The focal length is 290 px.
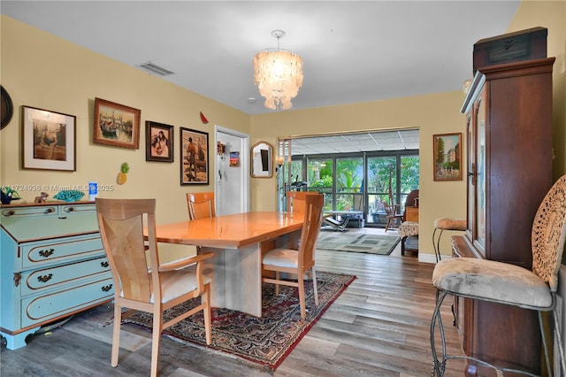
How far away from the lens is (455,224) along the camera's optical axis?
2.37 m

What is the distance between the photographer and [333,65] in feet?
10.9

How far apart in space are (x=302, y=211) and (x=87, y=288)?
7.50 ft

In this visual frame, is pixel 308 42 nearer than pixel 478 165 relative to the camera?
No

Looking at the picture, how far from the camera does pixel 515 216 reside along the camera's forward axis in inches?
55.1

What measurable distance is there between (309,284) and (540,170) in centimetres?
238

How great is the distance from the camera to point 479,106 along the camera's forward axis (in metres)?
1.67

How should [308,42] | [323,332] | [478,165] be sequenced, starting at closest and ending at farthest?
1. [478,165]
2. [323,332]
3. [308,42]

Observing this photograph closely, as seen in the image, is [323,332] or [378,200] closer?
[323,332]

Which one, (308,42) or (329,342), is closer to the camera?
(329,342)

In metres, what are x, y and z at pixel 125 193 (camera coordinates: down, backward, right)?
(0.05, -3.28, -1.76)

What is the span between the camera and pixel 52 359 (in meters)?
1.82

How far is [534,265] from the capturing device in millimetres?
1271

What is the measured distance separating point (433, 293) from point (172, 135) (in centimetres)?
359

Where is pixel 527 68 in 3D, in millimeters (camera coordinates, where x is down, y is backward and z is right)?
(-563, -1381, 1150)

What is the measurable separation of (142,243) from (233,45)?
2.13m

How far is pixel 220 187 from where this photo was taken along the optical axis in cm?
579

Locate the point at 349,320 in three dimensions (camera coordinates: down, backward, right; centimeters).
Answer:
(105, -234, 53)

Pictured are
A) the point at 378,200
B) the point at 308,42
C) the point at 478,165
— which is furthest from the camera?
the point at 378,200

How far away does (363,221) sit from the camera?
28.9 ft

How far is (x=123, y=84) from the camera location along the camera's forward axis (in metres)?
3.28

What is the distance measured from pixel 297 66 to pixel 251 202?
3403mm

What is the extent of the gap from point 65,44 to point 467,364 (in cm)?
389
